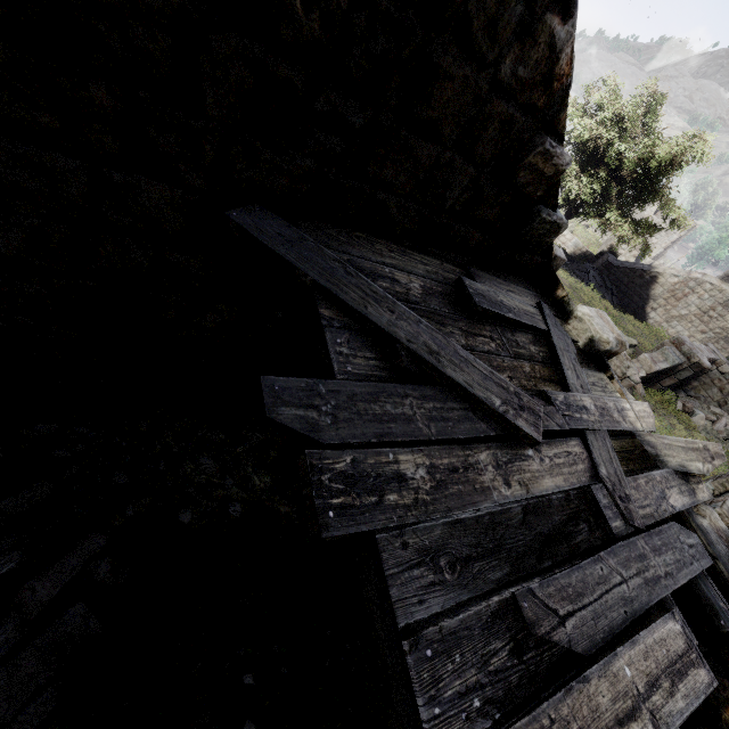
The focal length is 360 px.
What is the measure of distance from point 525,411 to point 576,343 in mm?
2532

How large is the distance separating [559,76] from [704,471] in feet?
13.3

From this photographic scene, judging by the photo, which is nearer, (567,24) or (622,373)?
(567,24)

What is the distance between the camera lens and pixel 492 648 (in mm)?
1626

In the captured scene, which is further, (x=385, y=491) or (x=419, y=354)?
(x=419, y=354)

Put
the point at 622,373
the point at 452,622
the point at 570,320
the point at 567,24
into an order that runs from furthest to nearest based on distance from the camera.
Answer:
the point at 622,373 > the point at 570,320 > the point at 567,24 > the point at 452,622

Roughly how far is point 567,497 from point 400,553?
158cm

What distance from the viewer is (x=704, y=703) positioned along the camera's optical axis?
331cm

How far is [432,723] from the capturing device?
4.37 feet

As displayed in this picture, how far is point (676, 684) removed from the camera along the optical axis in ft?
6.39

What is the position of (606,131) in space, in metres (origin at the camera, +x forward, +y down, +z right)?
(18.38, -11.74, 12.20)

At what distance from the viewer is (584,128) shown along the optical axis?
61.2 feet

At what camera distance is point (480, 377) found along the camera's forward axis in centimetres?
255

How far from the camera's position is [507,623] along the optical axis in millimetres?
1739

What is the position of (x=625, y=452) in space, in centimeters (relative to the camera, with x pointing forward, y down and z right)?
(350, 85, 251)

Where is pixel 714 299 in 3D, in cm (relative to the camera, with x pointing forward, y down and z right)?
(2481, -446, 2384)

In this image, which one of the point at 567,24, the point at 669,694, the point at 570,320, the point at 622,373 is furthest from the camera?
the point at 622,373

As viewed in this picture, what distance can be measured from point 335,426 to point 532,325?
112 inches

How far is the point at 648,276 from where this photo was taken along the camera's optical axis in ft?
86.0

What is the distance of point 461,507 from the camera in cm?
199

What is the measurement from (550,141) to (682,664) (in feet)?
12.2

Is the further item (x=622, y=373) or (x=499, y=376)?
(x=622, y=373)

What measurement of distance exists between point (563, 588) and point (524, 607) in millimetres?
368
